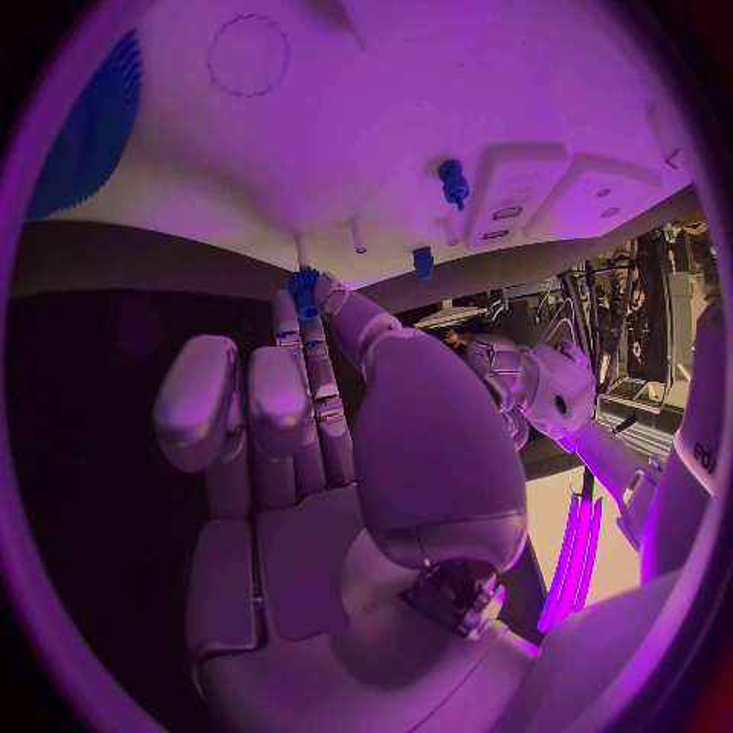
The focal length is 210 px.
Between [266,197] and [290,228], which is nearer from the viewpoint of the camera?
[266,197]

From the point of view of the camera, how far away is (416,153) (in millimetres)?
81

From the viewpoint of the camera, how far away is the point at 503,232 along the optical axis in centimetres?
15.8

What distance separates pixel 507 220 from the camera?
5.29 inches

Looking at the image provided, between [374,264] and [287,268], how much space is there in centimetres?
9.7

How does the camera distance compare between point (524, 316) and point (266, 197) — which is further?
point (524, 316)

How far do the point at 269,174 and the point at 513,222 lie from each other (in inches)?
7.53

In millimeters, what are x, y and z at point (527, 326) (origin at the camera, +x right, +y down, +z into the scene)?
(1240, -238, 1221)

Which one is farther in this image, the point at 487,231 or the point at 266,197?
the point at 487,231

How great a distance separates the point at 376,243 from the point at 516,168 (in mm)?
125

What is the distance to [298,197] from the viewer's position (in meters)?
0.102

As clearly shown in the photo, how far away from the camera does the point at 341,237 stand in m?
0.156

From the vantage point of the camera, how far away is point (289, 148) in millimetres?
69

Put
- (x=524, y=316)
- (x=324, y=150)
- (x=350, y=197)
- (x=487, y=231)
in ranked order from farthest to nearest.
(x=524, y=316), (x=487, y=231), (x=350, y=197), (x=324, y=150)

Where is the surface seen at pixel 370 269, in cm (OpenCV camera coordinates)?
(1.3, -9.3, 23.8)

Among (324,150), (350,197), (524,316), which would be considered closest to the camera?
(324,150)

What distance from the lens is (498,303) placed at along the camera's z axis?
1.255m

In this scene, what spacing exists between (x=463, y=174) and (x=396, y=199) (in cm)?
4.5

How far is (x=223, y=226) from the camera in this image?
102mm

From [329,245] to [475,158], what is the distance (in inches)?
4.81

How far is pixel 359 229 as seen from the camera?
13.2 cm

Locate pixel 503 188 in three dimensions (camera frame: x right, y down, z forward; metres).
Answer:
(0.092, -0.091, 0.094)
